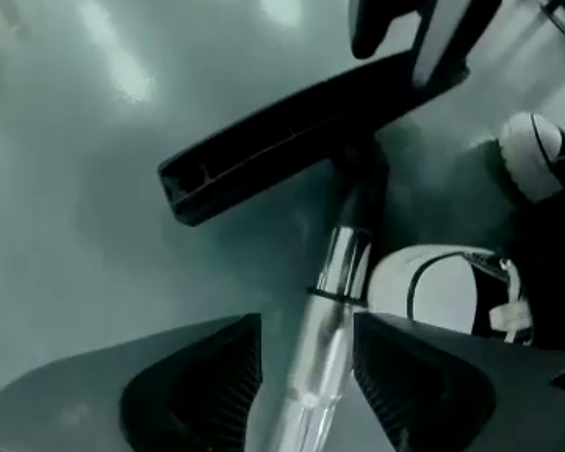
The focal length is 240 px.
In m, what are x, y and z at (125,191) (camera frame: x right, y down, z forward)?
(-0.140, -0.028, 0.194)

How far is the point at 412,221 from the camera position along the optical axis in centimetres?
18.5

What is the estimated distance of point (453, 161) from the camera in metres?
0.196

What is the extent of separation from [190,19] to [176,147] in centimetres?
21.9

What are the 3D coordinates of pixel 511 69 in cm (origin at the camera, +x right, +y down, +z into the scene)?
(34.5, -23.7, 21.8)

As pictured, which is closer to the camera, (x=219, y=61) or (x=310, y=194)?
(x=310, y=194)

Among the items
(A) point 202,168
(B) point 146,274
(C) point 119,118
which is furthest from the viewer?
(C) point 119,118

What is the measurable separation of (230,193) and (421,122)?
20.7 centimetres

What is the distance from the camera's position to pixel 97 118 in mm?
215

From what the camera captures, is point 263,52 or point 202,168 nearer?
point 202,168

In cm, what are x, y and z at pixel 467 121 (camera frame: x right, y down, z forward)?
(20.8, -11.8, 20.6)

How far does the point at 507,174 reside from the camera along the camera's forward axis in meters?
0.188

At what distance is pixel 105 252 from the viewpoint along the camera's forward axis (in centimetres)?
18.0

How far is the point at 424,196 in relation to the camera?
18.9 cm

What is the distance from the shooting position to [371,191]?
0.155 m

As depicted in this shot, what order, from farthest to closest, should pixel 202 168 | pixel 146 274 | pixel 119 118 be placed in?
pixel 119 118 > pixel 146 274 > pixel 202 168

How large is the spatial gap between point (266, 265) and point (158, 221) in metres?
0.097

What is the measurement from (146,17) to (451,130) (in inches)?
17.66

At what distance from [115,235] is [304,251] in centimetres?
15.9

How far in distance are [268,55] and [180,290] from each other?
0.847 ft

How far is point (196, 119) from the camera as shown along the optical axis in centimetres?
21.5

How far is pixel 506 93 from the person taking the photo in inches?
8.28

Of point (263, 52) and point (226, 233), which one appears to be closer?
point (226, 233)
